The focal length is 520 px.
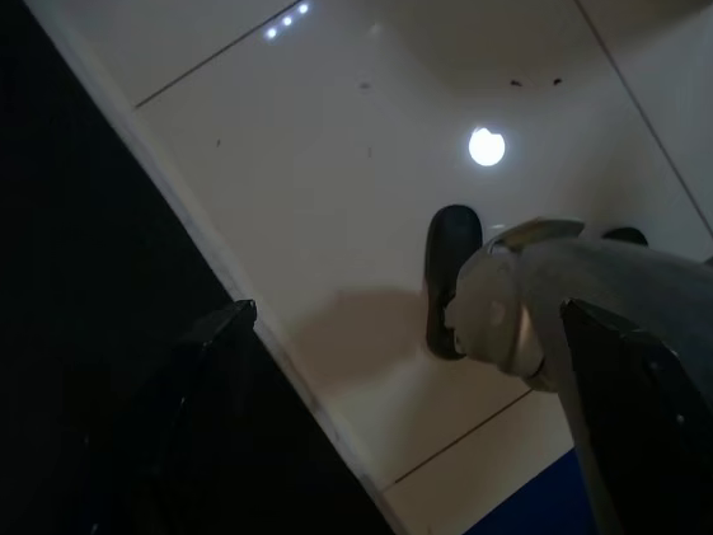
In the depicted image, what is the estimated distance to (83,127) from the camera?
637 mm

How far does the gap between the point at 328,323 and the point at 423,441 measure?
0.649 feet

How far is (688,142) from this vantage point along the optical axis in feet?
2.114

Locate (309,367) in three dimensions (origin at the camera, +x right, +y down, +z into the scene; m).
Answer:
(-0.059, 0.128, 0.662)

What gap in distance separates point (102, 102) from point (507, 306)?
571mm

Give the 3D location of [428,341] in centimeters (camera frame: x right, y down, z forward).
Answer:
(9.3, 9.4, 65.4)

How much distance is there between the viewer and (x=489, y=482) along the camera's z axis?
67.5cm

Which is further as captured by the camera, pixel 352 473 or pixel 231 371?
pixel 352 473

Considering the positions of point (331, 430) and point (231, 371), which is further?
point (331, 430)

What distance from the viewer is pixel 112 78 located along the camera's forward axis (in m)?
0.639

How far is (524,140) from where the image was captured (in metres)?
0.642

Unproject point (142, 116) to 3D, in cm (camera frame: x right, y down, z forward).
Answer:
(-26.1, -18.5, 64.2)

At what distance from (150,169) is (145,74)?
11.5cm

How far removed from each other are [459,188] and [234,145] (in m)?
0.285

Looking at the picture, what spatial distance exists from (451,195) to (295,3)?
0.304 meters

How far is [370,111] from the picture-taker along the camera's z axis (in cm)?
64.0

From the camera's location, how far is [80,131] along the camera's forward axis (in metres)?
0.637

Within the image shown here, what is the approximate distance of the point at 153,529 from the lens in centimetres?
6.8

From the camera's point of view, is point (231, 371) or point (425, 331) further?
point (425, 331)

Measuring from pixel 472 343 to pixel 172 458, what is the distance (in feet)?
1.037

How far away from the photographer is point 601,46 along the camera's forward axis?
0.633 m
